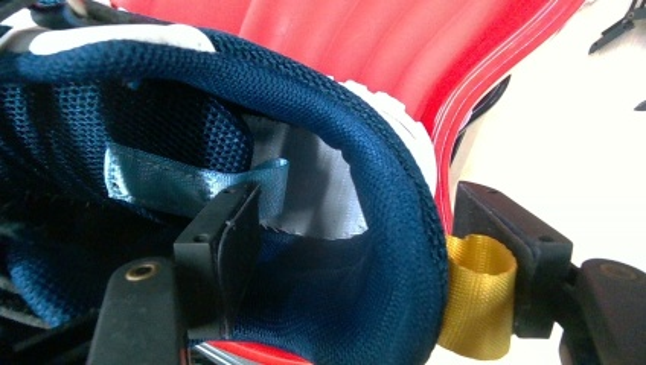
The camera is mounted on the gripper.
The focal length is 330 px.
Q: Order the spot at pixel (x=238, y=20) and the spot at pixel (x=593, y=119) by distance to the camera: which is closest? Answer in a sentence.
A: The nearer one is the spot at pixel (x=238, y=20).
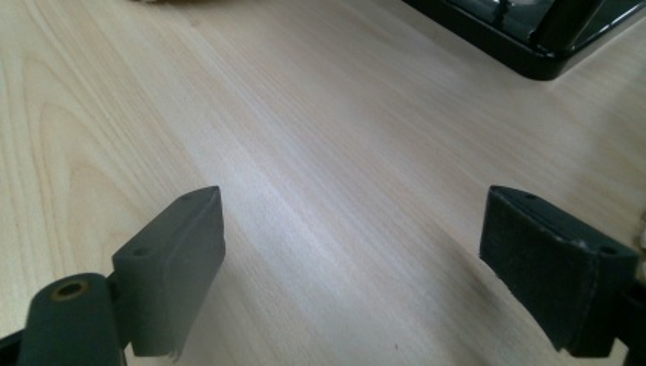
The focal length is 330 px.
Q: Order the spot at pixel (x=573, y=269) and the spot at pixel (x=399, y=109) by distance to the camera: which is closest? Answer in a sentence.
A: The nearer one is the spot at pixel (x=573, y=269).
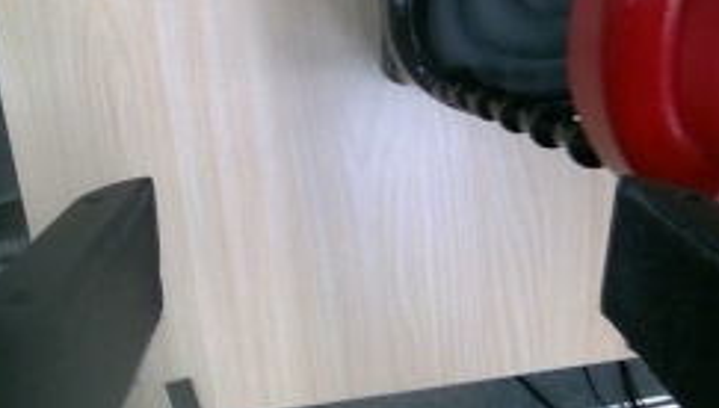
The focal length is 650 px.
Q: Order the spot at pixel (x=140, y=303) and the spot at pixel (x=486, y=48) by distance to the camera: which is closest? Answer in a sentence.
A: The nearer one is the spot at pixel (x=140, y=303).
